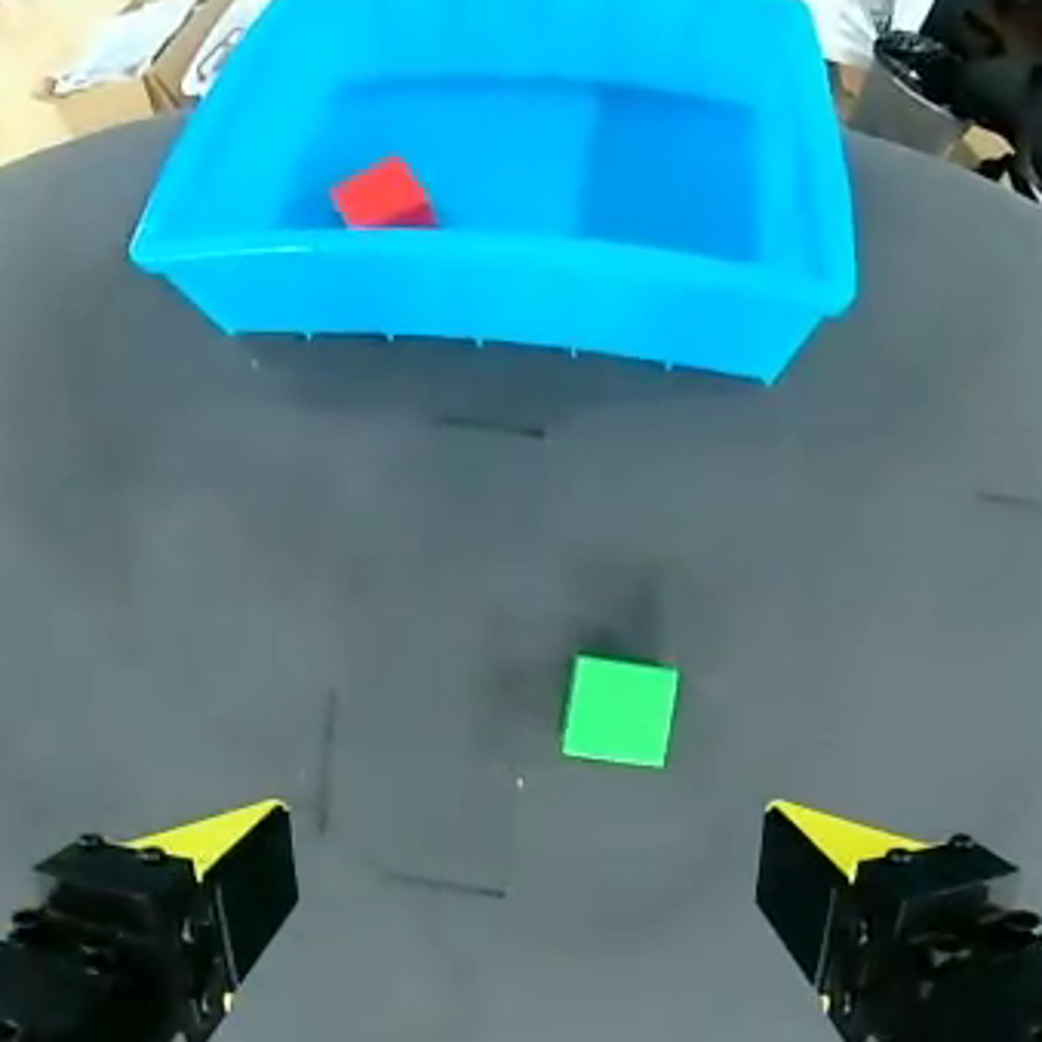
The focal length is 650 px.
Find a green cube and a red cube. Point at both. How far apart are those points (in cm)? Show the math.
Green cube: at (622, 708), depth ≈ 18.0 cm
Red cube: at (382, 192), depth ≈ 19.8 cm
Offset across the image ≈ 19.4 cm
Depth offset = 19.8 - 18.0 = 1.8 cm
Straight-line distance = √(offset across the image² + depth offset²) = √(19.4² + 1.8²) = 19.5 cm
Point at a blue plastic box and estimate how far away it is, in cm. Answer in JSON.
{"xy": [502, 299], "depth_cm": 18.7}
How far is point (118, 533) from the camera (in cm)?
22.0
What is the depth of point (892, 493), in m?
0.212
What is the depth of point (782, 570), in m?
0.211
